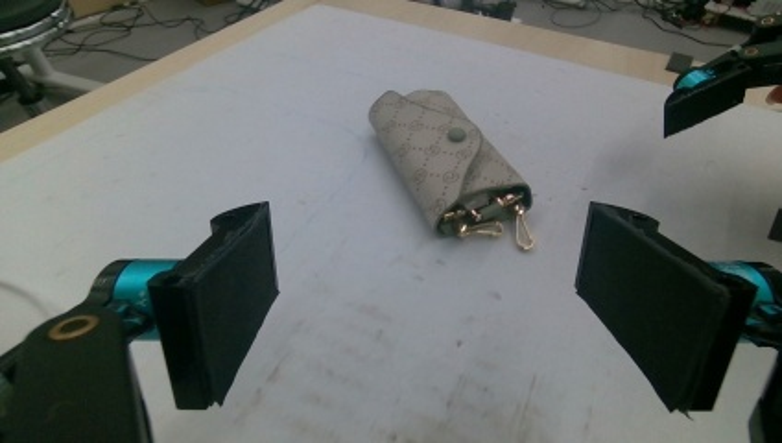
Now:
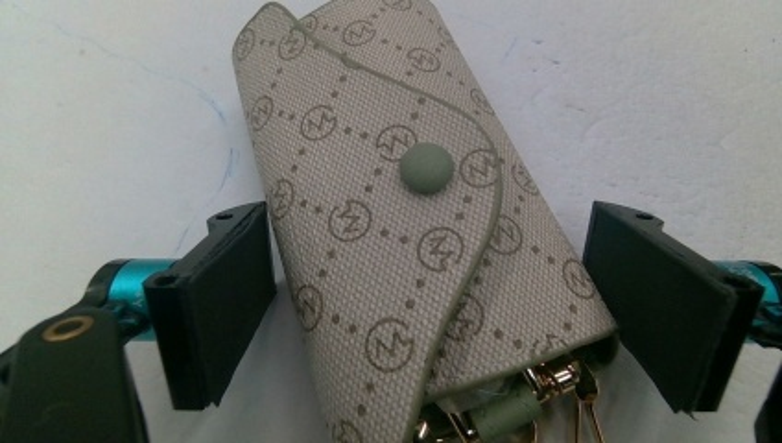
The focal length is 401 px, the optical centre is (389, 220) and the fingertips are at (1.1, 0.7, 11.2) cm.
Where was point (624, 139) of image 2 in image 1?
[536, 148]
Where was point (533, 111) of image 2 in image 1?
[497, 139]
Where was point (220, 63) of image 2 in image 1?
[356, 118]
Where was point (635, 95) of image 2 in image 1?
[542, 133]
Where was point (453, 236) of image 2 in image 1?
[467, 151]
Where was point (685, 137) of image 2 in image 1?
[562, 148]
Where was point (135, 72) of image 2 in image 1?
[316, 121]
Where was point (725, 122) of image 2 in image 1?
[579, 143]
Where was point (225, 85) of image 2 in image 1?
[360, 125]
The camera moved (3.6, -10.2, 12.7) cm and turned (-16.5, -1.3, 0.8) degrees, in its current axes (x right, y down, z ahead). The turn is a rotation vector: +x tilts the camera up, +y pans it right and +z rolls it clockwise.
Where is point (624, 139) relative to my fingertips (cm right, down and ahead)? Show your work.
Match in image 1: (536, 148)
Lens distortion: small
Without the rotation = (536, 148) rotated by (16.5, 1.3, -0.8) degrees = (560, 15)
Disparity in y = 15 - 139 = -124 px
Pixels from centre = 15 - 220 = -205 px
Depth = (focal length × move down - pixels from centre × move ahead) / disparity = (401 × (-10.2) - (-205) × 12.7) / (-124) = (-4090.2 - (-2603.5)) / (-124) = -1486.7 / (-124) = 12.0 cm
Right of the camera = (x - centre x) × depth / focal length = (624 - 389) × 12.0 / 401 = 7.0 cm
Down from the camera = (y - centre y) × depth / focal length = (139 - 220) × 12.0 / 401 = -2.4 cm
From the fingertips = (right, down, depth) - fingertips = (7.0, -2.4, 12.0) - (1.1, 0.7, 11.2) = (5.9, -3.1, 0.8) cm
Would closing now pinch that exact spot? no
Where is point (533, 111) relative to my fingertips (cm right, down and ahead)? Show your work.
Match in image 1: (497, 139)
Lens distortion: small
Without the rotation = (497, 139) rotated by (16.5, 1.3, -0.8) degrees = (517, 5)
Disparity in y = 5 - 111 = -106 px
Pixels from centre = 5 - 220 = -215 px
Depth = (focal length × move down - pixels from centre × move ahead) / disparity = (401 × (-10.2) - (-215) × 12.7) / (-106) = (-4090.2 - (-2730.5)) / (-106) = -1359.7 / (-106) = 12.8 cm
Right of the camera = (x - centre x) × depth / focal length = (533 - 389) × 12.8 / 401 = 4.6 cm
Down from the camera = (y - centre y) × depth / focal length = (111 - 220) × 12.8 / 401 = -3.5 cm
From the fingertips = (right, down, depth) - fingertips = (4.6, -3.5, 12.8) - (1.1, 0.7, 11.2) = (3.5, -4.2, 1.6) cm
Would closing now pinch that exact spot? no
